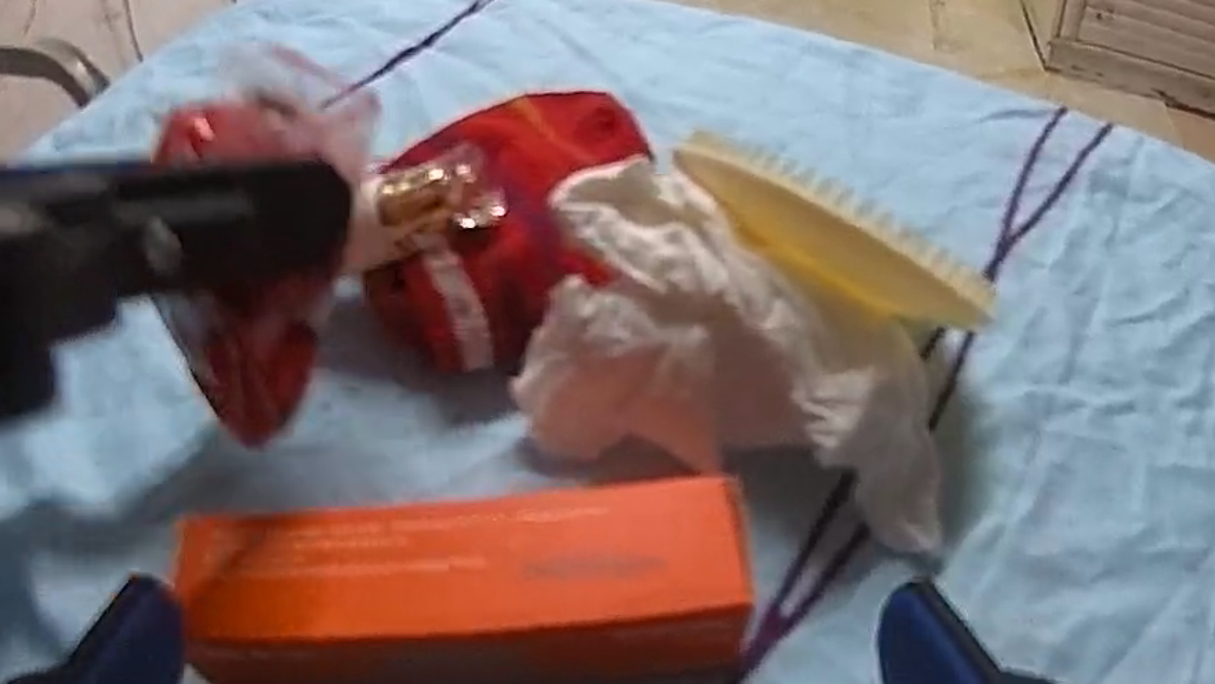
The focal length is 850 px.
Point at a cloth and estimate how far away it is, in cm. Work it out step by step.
Position in the image: (695, 353)
Opposite edges: (554, 295), (926, 398)
Span in the image = √((926 − 554)² + (398 − 295)²) = 386 px
Real span ≈ 7.2 cm
Depth = focal length × real span ÷ span in the image = 850 × 7.2 ÷ 386 = 15.9 cm
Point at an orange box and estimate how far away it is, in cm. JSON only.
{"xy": [602, 583], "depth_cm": 12.0}
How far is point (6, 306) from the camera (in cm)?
6.4
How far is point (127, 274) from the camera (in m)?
0.10
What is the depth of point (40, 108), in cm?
96.8
